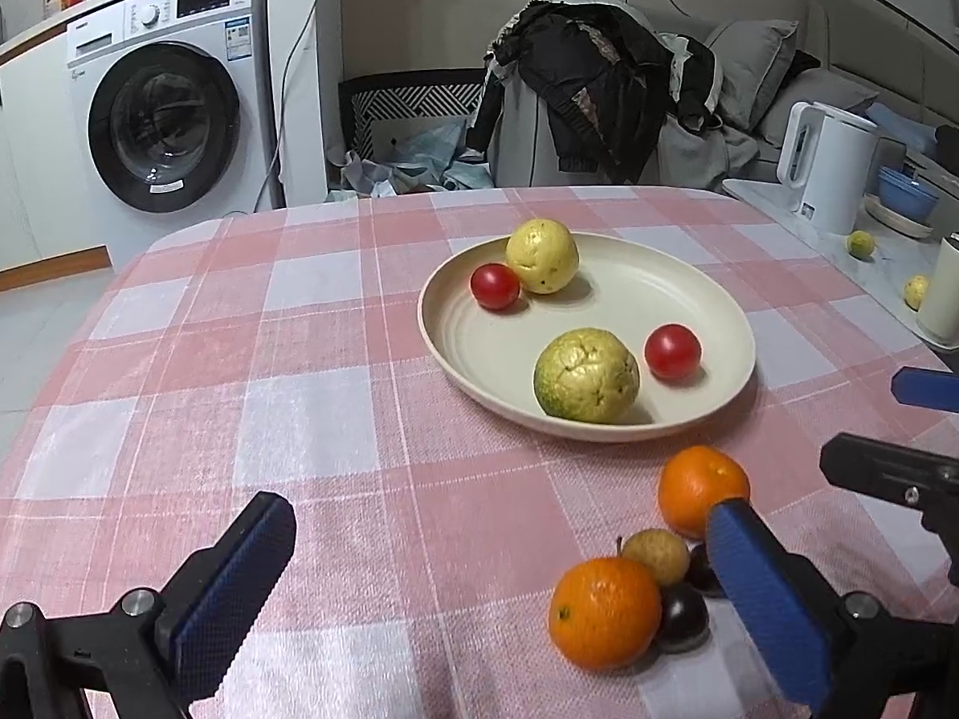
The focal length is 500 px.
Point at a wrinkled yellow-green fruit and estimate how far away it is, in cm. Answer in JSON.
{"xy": [586, 374], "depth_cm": 20.4}
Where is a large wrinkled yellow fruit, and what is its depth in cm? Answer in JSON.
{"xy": [542, 255], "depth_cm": 30.1}
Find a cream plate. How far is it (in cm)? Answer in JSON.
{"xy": [626, 287], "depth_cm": 33.9}
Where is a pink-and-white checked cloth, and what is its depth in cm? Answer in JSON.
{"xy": [399, 715], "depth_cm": 13.0}
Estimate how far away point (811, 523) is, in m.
0.190
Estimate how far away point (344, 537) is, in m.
0.186
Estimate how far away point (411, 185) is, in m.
1.404
